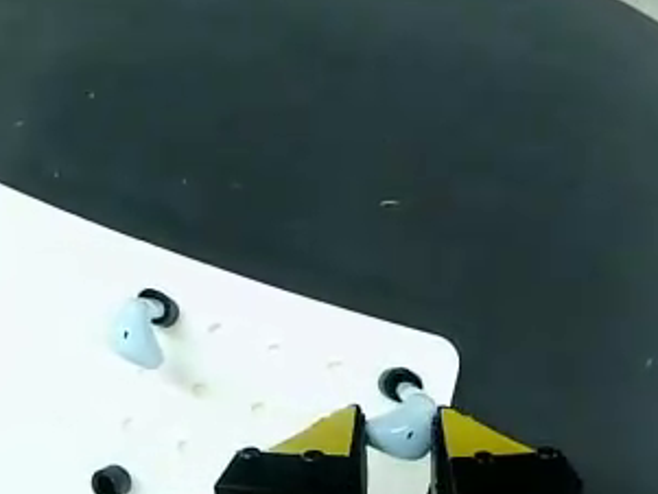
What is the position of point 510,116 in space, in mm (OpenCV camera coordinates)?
(80, -58, 188)

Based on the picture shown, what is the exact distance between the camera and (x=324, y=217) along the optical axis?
0.551 feet

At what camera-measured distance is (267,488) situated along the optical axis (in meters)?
0.080

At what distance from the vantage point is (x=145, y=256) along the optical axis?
0.150 meters

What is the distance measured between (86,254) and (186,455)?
0.249ft

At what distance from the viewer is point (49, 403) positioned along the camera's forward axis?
13.3cm

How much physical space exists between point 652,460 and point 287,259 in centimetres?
17.8

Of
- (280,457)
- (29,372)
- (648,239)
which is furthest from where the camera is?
(648,239)

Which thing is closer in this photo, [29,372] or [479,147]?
[29,372]

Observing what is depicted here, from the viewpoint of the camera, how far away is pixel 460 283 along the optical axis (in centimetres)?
16.5

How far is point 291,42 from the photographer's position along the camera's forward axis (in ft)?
0.619

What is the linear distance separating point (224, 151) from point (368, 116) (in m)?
0.059

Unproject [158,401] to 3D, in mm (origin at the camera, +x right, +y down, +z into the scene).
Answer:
(-57, 49, 137)

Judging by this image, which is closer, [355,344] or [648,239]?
[355,344]

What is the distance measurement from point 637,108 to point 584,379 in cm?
15.1

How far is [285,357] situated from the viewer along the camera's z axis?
14.5 cm

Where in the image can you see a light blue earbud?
(396,429)

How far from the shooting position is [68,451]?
0.129 metres
